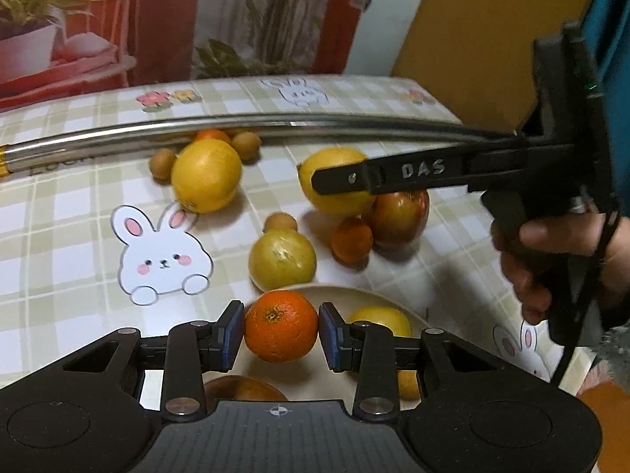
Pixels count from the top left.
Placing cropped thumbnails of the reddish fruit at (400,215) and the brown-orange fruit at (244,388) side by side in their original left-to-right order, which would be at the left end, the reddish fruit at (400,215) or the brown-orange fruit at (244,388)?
the brown-orange fruit
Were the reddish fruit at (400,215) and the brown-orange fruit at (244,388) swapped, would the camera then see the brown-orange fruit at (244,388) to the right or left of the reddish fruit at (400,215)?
right
